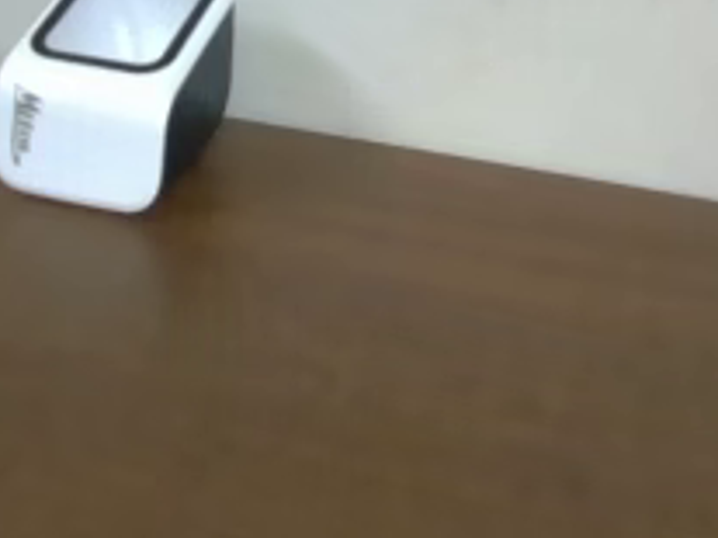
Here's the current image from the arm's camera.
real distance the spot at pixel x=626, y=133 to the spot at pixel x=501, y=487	29 cm
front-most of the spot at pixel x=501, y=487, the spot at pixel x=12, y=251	The spot at pixel x=501, y=487
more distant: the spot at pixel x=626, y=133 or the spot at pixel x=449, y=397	The spot at pixel x=626, y=133
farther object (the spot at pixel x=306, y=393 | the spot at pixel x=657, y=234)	The spot at pixel x=657, y=234
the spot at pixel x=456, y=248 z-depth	54 cm
